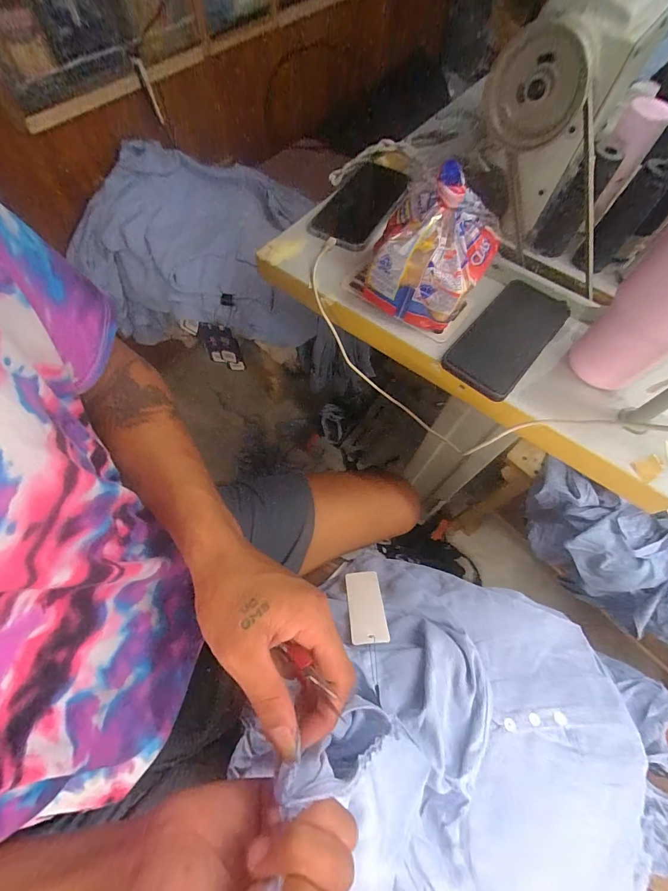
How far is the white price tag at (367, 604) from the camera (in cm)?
49.7
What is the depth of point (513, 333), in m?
0.407
